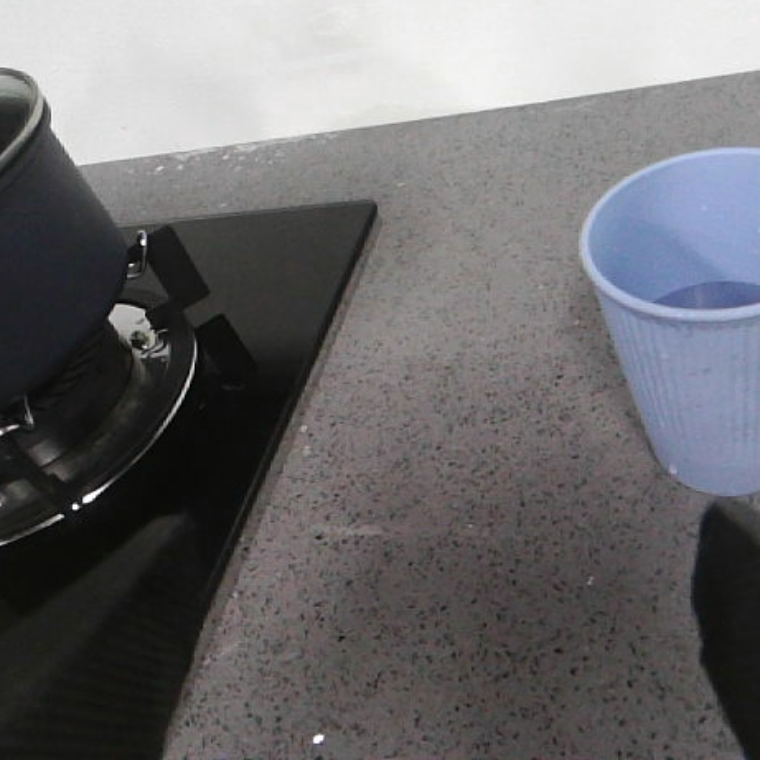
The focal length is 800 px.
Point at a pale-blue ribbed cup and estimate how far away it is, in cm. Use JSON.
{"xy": [747, 236], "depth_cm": 28.3}
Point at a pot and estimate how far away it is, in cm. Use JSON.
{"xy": [22, 253], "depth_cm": 32.2}
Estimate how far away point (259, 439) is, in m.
0.374
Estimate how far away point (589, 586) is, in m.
0.289
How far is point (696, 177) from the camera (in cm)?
27.7
